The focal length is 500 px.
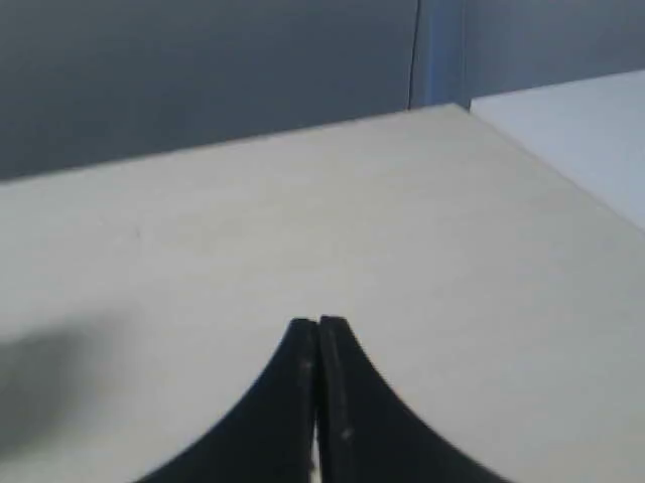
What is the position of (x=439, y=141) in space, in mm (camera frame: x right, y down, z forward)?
(147, -97, 615)

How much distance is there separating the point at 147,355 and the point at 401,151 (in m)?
0.371

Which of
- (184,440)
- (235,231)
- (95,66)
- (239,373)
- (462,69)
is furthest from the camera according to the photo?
(462,69)

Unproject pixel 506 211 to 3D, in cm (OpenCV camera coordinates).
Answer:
(17.8, -0.8, 47.9)

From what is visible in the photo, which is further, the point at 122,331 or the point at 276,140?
the point at 276,140

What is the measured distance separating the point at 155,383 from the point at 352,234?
214mm

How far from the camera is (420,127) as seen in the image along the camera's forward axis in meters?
0.652

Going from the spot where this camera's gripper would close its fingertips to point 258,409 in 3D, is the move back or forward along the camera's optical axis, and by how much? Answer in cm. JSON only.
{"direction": "back", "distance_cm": 4.3}

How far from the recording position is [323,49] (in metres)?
0.865

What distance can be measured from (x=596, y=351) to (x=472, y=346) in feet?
0.262

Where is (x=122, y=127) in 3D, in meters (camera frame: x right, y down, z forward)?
(-0.336, -0.156, 0.844)

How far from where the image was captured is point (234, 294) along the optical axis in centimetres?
41.6

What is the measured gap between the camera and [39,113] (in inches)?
31.75

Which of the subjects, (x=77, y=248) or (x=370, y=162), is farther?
(x=370, y=162)

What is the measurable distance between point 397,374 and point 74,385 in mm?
227

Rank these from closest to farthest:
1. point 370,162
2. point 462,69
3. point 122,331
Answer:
point 122,331
point 370,162
point 462,69

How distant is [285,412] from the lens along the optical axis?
0.077m

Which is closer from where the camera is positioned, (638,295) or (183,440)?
(183,440)

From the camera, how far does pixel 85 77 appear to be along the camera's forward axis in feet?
2.598

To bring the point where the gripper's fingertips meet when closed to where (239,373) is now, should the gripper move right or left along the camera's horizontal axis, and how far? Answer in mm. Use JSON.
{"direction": "left", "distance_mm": 57}

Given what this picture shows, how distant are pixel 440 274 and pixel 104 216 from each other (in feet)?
1.169

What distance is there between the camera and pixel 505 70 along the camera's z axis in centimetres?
88.6

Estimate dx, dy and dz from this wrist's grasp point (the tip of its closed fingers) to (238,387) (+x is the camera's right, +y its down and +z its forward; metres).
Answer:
(-0.056, 0.083, 0.219)

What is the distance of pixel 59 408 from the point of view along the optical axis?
0.339 meters

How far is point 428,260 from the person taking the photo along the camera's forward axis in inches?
16.92

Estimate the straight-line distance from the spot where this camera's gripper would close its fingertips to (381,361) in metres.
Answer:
0.238

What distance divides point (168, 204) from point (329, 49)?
0.464 meters
